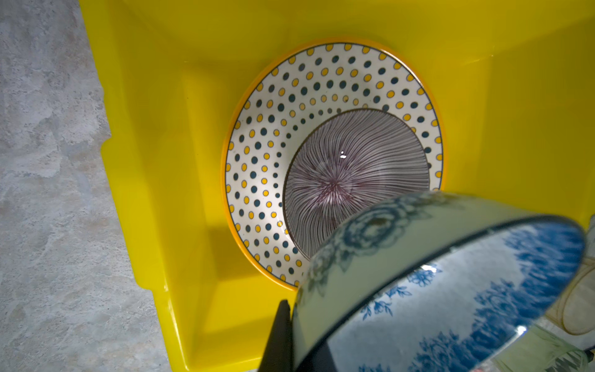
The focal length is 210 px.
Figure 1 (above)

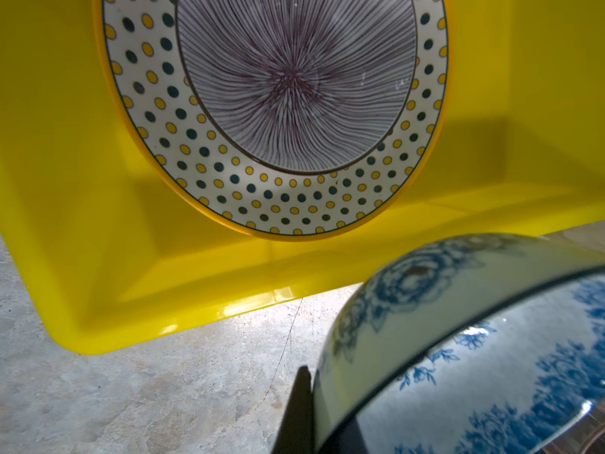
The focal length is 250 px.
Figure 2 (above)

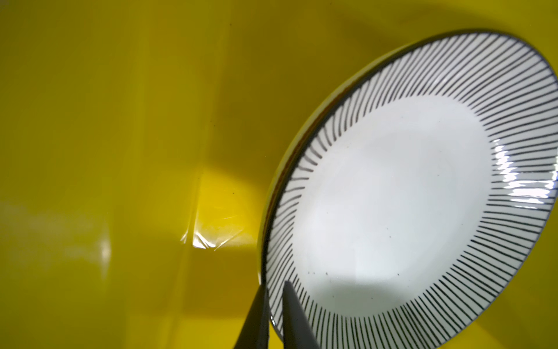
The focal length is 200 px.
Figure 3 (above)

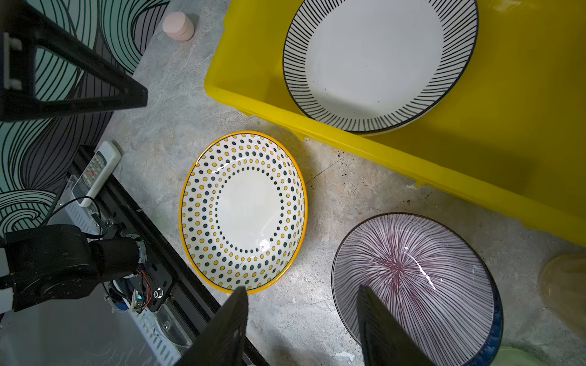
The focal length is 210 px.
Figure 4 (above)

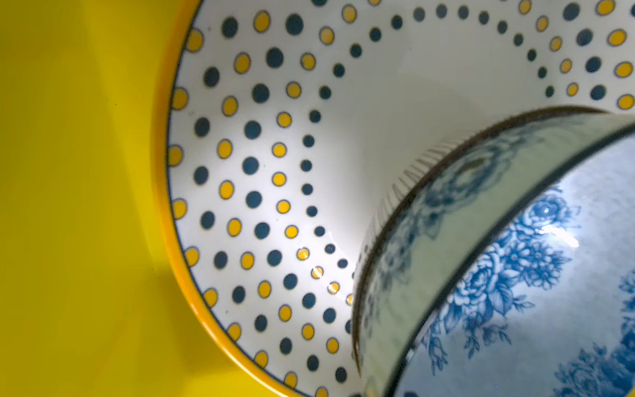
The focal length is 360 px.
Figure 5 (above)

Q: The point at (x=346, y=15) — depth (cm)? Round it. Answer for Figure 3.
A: 11 cm
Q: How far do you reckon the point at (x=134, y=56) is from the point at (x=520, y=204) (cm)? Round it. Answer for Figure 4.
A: 69 cm
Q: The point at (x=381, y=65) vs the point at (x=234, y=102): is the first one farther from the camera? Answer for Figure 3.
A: No
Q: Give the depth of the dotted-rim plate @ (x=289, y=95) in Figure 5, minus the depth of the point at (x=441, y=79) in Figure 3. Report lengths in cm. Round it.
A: 4 cm
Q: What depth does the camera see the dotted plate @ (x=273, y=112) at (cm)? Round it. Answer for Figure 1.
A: 18 cm
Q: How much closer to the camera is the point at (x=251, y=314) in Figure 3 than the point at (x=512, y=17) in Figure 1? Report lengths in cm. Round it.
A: 9 cm
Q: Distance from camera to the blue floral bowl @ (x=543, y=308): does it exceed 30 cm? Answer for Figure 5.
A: No
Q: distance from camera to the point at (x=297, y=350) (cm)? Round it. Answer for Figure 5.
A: 15 cm
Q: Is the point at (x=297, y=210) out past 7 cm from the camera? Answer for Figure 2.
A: Yes
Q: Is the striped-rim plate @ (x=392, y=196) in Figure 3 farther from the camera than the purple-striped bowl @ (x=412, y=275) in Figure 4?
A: No
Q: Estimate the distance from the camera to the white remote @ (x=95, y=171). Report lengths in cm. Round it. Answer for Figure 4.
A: 42 cm
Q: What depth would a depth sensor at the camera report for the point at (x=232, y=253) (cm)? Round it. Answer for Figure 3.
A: 14 cm
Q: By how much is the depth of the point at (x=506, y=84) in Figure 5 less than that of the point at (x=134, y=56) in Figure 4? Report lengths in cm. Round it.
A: 33 cm
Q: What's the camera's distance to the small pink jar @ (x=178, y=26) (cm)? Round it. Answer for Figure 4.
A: 38 cm
